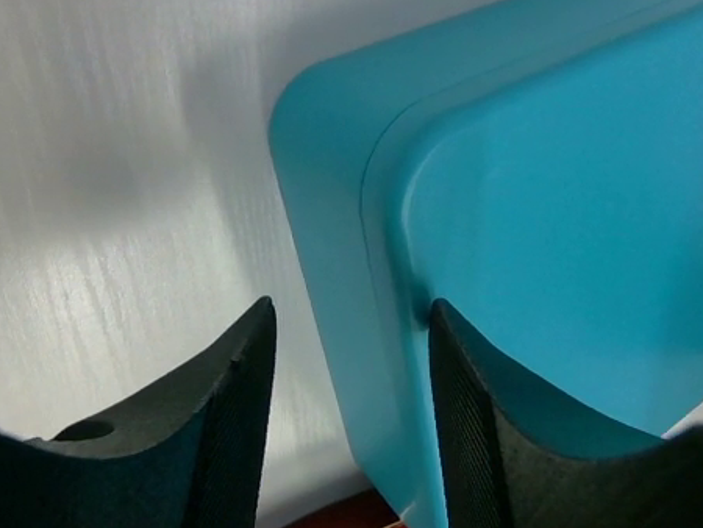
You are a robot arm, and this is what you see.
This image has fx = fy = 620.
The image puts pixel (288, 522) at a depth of 10.0 inches.
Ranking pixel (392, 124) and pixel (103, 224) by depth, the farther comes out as pixel (103, 224).
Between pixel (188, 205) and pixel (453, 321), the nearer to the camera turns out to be pixel (453, 321).
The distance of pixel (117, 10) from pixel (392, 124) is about 2.8 inches.
